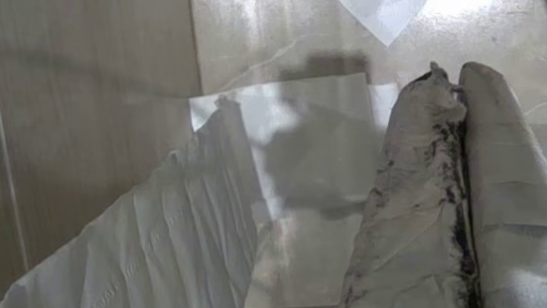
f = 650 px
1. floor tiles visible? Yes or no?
Yes.
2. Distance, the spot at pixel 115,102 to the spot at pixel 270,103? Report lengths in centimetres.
18 cm.
